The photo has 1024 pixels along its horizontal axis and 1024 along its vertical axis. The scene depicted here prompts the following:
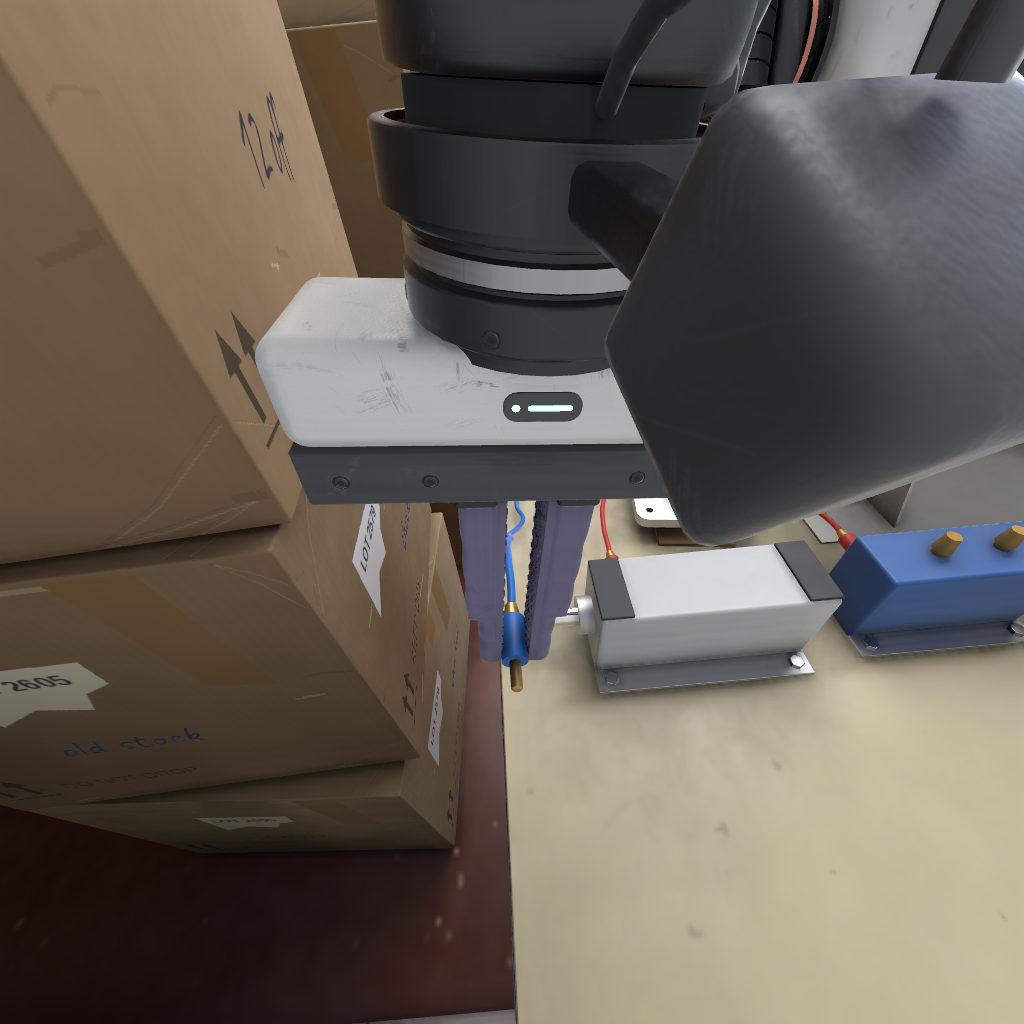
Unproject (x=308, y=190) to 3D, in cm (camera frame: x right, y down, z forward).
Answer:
(-23.1, -36.5, 48.7)

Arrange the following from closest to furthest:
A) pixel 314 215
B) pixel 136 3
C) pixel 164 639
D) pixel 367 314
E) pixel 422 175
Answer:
pixel 422 175, pixel 367 314, pixel 136 3, pixel 164 639, pixel 314 215

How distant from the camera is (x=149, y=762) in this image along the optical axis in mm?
563

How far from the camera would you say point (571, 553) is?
0.164m

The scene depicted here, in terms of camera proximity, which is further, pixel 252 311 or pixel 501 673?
pixel 501 673

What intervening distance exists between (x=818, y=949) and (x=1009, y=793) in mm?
180

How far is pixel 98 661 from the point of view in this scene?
38.6cm

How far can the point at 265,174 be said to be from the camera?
1.226ft

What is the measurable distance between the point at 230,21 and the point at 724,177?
55.4cm

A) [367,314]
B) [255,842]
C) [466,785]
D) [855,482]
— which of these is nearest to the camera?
[855,482]

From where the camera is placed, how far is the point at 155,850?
1018 mm

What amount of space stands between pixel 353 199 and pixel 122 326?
0.712 m

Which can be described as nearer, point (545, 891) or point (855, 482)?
point (855, 482)

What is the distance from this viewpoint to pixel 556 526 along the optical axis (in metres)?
0.151

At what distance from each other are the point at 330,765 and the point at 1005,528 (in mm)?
823

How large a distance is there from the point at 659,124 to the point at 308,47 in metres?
0.895

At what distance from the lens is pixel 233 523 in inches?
12.55

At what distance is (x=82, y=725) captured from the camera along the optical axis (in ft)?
1.542

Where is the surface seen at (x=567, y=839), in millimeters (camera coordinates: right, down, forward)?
(38, 223, 293)

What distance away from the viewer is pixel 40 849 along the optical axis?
3.396 ft

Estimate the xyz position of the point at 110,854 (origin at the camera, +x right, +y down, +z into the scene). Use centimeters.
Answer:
(-95.1, 81.2, 101.8)

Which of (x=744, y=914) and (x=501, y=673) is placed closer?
(x=744, y=914)
